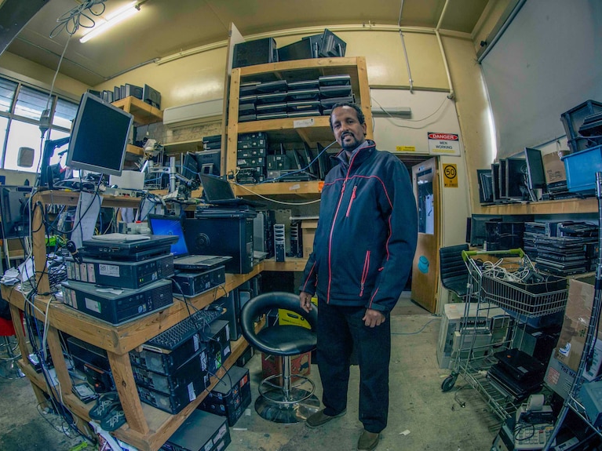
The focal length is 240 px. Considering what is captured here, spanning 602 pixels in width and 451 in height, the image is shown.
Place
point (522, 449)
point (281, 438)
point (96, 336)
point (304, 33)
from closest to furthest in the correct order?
point (96, 336) → point (522, 449) → point (281, 438) → point (304, 33)

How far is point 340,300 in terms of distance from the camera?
3.73ft

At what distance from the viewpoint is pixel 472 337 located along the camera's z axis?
1714mm

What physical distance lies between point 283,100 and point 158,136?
8.54 feet

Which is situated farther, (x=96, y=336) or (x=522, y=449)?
(x=522, y=449)

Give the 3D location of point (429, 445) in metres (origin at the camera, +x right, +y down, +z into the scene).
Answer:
(0.63, 1.08, 1.21)

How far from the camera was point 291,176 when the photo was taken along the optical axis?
84.2 inches

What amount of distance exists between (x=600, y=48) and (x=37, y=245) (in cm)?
361

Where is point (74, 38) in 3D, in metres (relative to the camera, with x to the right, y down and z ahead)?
(-3.38, -2.78, 3.46)

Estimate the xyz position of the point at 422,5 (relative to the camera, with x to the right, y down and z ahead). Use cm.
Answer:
(143, -260, 289)

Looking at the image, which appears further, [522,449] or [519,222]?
[519,222]

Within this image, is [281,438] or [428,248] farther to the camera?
[428,248]

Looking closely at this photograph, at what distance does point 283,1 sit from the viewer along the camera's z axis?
2.86 meters

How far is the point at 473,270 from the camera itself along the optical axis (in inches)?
64.2

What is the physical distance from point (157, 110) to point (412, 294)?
15.1ft

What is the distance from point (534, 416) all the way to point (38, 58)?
7.10 m

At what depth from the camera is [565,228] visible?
161cm

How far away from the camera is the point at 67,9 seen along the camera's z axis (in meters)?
2.94

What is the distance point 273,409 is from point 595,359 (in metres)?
1.55

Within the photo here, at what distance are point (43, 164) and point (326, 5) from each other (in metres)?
3.32

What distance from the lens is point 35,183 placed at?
4.26 feet

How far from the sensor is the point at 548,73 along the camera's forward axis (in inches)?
86.1

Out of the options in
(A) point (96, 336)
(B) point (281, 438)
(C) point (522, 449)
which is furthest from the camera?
(B) point (281, 438)
